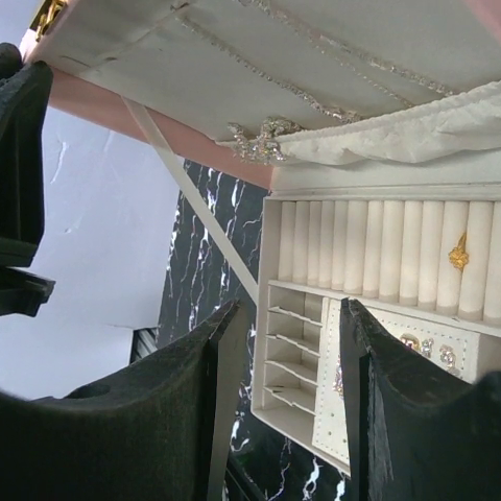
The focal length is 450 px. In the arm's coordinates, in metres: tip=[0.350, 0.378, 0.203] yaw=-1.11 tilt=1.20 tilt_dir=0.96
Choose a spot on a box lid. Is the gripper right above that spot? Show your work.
Box lid: pixel (197, 70)
Going straight down, the gripper lands at: (477, 301)
Gap right in the image ≈ -0.060 m
Gap up in the image ≈ 0.104 m
Image right, in the arm's axes = (cos(yaw), sin(yaw)) = (cos(-1.11), sin(-1.11)) = (0.445, -0.896)
Image up, in the arm's axes = (-sin(yaw), cos(yaw)) = (0.896, 0.445)
Move = gap right * image right + gap up * image up = -0.060 * (0.445, -0.896) + 0.104 * (0.896, 0.445) = (0.066, 0.100) m
New position = tip + move = (0.350, 0.378) + (0.066, 0.100) = (0.416, 0.478) m
Length of the move = sqrt(0.066^2 + 0.100^2) = 0.120 m
Lined up (within 0.02 m)? 0.120 >= 0.02, so no
